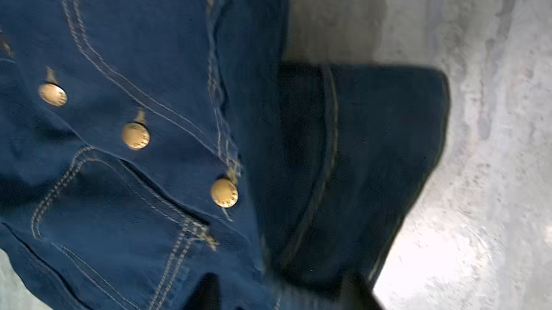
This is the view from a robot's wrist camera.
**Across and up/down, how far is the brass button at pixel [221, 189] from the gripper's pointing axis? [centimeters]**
2.8 cm left and 2.9 cm down

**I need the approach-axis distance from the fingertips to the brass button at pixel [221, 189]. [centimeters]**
Around 8.2 cm

